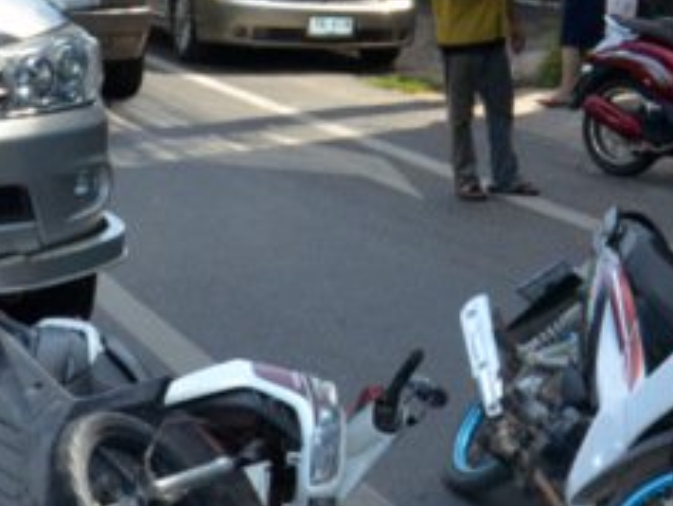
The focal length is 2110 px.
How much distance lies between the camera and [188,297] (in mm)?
7997

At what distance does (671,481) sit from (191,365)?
2765 millimetres

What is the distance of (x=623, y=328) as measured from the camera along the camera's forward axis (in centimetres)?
472

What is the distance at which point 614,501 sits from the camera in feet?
14.6

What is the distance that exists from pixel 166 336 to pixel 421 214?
9.64 ft

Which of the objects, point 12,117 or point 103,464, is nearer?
point 103,464

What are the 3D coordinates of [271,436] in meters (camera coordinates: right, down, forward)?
(-0.15, 0.42, 4.91)

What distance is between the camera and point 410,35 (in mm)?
16875

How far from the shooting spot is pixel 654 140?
1088 cm

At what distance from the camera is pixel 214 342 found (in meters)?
7.23

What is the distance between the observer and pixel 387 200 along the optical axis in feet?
34.3

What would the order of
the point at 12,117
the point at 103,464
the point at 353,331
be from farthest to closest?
the point at 353,331 → the point at 12,117 → the point at 103,464

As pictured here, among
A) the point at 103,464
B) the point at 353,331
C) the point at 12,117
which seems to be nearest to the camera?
the point at 103,464

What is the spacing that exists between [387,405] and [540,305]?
646 millimetres

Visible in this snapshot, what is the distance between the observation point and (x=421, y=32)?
65.8ft

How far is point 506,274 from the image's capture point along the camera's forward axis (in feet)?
28.1

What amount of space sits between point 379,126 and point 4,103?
750cm

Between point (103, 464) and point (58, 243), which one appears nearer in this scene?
point (103, 464)

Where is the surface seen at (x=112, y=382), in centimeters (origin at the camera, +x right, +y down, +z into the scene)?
(-57, 33, 539)

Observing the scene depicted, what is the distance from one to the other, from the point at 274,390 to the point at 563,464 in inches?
27.1

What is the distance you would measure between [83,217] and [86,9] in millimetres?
7653

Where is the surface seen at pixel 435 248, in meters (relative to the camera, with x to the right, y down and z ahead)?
(0.43, -0.02, 9.12)
